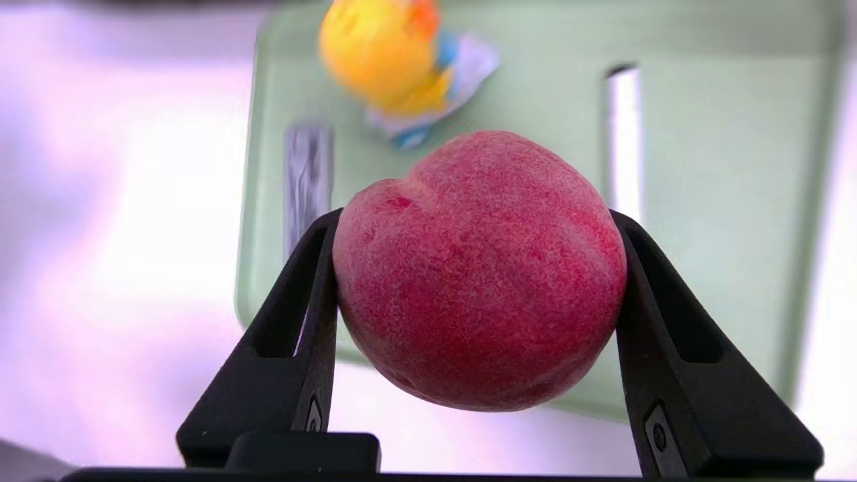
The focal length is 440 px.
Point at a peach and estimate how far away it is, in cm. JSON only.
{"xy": [480, 266], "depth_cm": 8.4}
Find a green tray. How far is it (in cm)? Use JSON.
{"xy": [736, 57], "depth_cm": 25.4}
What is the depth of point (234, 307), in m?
0.363
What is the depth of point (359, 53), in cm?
20.2
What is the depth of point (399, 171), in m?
0.318
